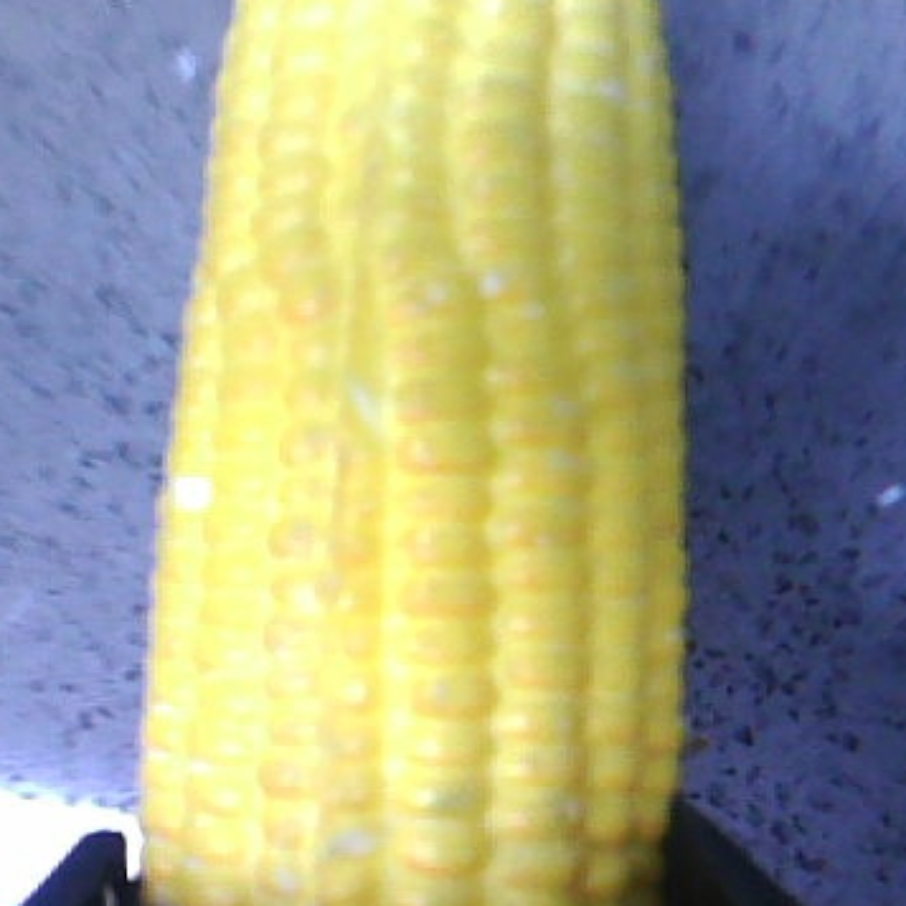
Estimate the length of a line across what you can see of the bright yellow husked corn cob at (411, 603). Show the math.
Real size ~ 4.4 cm
Endpoints: (159, 602), (684, 605)
Size in pixels = sqrt((684 - 159)**2 + (605 - 602)**2) = 525 px
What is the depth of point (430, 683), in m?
0.094
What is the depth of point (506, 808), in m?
0.095
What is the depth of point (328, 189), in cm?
10.2
